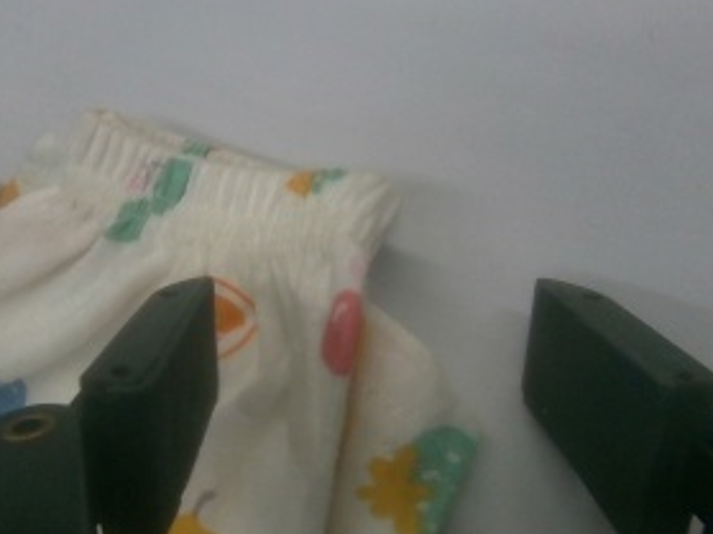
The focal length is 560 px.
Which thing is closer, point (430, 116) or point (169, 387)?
point (169, 387)

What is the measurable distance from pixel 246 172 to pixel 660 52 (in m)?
0.10

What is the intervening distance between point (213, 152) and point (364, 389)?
0.239 feet

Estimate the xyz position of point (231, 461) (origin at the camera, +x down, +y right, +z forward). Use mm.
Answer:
(38, -25, 107)

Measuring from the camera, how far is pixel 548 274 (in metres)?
0.12

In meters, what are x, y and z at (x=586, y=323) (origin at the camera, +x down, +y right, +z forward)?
(0.008, 0.032, 0.079)

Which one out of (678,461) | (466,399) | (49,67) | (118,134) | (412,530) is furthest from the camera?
(49,67)

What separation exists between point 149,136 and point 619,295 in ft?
0.37

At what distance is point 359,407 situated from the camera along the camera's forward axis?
0.309ft

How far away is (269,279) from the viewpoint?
11.1cm

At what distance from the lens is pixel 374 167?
0.14 meters

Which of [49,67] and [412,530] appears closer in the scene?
[412,530]

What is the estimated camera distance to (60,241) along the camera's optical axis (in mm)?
133

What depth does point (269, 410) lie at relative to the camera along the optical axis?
106mm

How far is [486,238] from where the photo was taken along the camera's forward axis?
125 millimetres

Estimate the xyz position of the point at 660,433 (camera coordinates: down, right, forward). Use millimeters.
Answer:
(19, 35, 66)

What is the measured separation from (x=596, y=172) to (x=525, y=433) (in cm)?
5.9

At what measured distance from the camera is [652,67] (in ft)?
0.43

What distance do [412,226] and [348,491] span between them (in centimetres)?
6.3

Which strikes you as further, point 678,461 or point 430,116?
point 430,116

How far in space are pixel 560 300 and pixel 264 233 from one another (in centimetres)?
5.9

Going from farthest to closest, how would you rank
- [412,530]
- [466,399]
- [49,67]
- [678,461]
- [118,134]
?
[49,67] > [118,134] > [466,399] > [412,530] > [678,461]

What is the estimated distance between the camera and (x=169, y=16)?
0.19 meters
